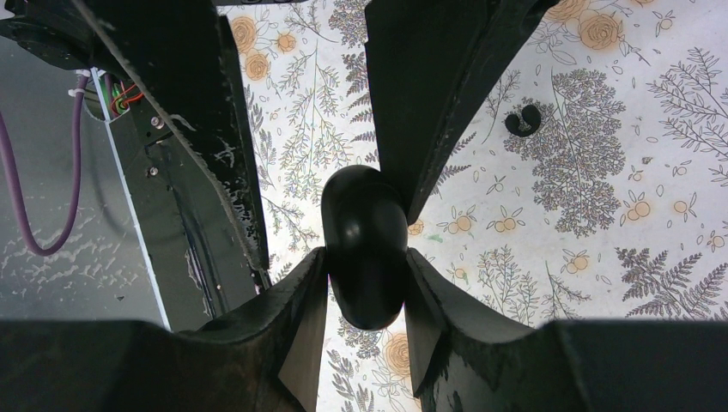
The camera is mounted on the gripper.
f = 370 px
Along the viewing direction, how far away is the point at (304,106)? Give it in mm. Roughly 363 mm.
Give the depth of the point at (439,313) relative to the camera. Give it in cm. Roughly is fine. Roughly 8 cm.
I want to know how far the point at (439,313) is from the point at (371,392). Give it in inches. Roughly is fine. Roughly 12 in.
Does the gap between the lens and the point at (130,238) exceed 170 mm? Yep.
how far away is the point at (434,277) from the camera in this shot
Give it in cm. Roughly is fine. Roughly 11 cm.
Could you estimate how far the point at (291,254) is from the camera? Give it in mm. Roughly 367 mm.
